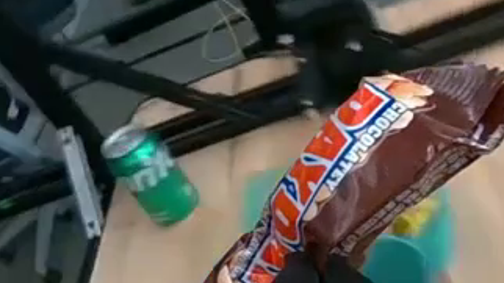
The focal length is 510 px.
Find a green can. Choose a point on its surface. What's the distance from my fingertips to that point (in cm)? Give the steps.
Where the fingertips would meet: pixel (321, 275), depth ≈ 10.9 cm
Green can: pixel (140, 160), depth ≈ 55.5 cm
Ahead = object depth − fingertip depth = 55.5 − 10.9 = 44.6 cm
Right of the fingertips ≈ -15.5 cm
Down from the fingertips ≈ -5.0 cm
Distance = √(ahead² + right² + down²) = √(44.6² + (-15.5)² + (-5.0)²) = 47.5 cm
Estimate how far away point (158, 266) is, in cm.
58.7
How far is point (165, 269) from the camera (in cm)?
58.1
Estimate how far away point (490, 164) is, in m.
0.504
